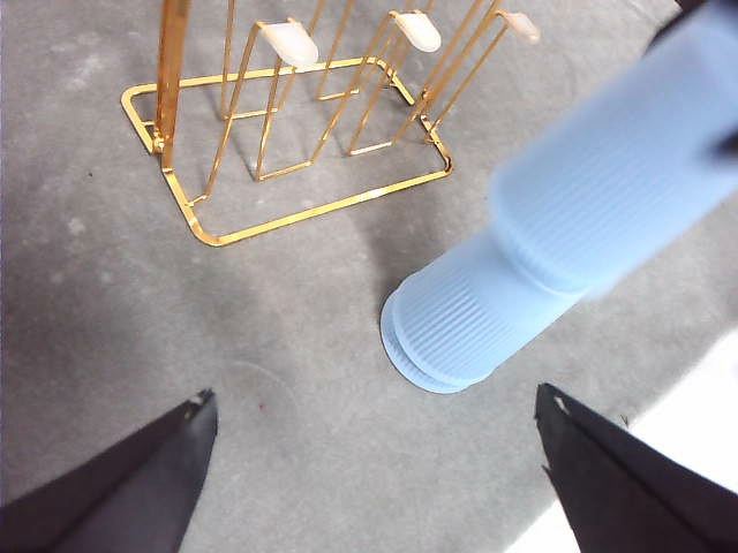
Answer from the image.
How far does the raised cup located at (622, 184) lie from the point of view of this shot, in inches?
8.0 inches
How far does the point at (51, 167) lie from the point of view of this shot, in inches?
12.3 inches
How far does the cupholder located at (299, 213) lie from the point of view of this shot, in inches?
14.5 inches
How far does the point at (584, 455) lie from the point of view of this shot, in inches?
3.8 inches
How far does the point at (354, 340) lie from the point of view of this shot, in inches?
13.5 inches
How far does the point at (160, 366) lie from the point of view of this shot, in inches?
11.4 inches
